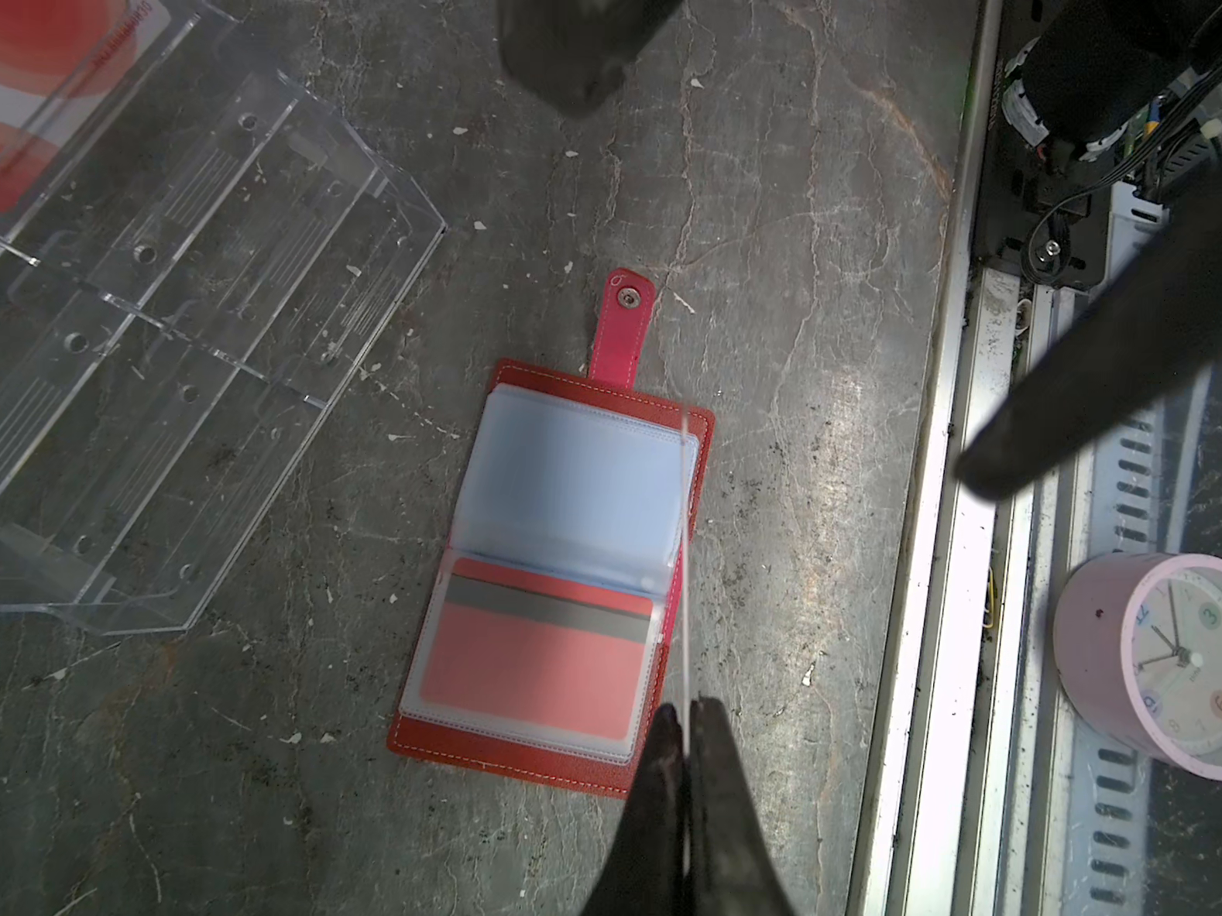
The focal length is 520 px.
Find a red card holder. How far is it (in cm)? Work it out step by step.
Pixel: (512, 736)
Opposite edges: (457, 496), (684, 562)
Apparent size = √((684 − 457)² + (562 − 496)²) = 236 px
Physical size ≈ 10.1 cm
Depth = focal length × physical size / apparent size = 520 × 10.1 / 236 = 22.3 cm
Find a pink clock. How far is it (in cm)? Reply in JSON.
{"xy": [1180, 659], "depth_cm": 22.5}
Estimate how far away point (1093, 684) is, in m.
0.224
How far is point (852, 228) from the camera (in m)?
0.278
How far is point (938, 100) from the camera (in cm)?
29.8
